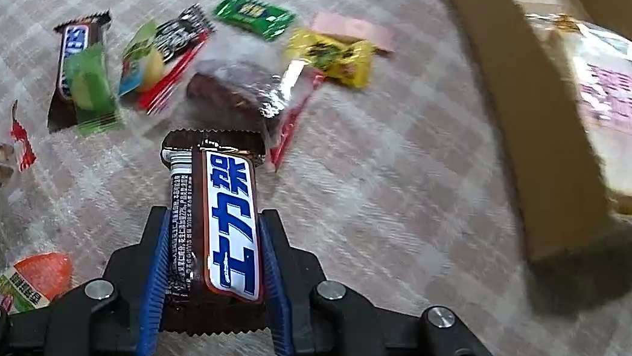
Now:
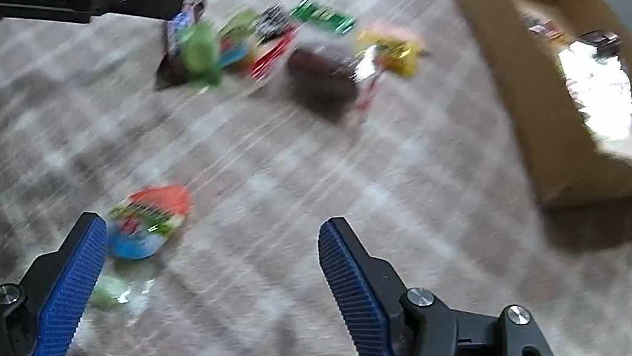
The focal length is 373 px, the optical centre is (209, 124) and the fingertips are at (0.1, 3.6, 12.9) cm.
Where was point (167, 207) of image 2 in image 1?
[45, 280]
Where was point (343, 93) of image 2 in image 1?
[257, 126]
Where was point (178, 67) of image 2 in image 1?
[70, 103]
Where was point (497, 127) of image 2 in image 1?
[479, 153]
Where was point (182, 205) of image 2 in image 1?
[63, 277]
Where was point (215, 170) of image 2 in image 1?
[102, 232]
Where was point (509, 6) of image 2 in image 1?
out of view
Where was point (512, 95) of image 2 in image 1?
[499, 105]
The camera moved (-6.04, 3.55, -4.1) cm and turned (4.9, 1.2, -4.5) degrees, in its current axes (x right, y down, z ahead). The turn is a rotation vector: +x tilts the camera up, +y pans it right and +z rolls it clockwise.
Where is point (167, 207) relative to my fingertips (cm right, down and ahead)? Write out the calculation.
Match in image 1: (45, 280)
Lens distortion: too large to triangulate
Estimated depth ≈ 17.2 cm
Right of the camera = (x − centre x) × depth ÷ focal length = (167 − 209) × 17.2 ÷ 373 = -1.9 cm
Down from the camera = (y − centre y) × depth ÷ focal length = (207 − 124) × 17.2 ÷ 373 = 3.8 cm
From the fingertips = (right, down, depth) − fingertips = (-1.9, 3.8, 17.2) − (0.1, 3.6, 12.9) = (-2.0, 0.2, 4.3) cm
Between the fingers? no
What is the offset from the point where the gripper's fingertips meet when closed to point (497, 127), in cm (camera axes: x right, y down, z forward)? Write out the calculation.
Match in image 1: (479, 153)
Lens distortion: too large to triangulate
Estimated depth ≈ 19.4 cm
Right of the camera ≈ 19.2 cm
Down from the camera ≈ 0.2 cm
From the fingertips = (right, down, depth) − fingertips = (19.2, 0.2, 19.4) − (0.1, 3.6, 12.9) = (19.1, -3.4, 6.5) cm
Between the fingers? no
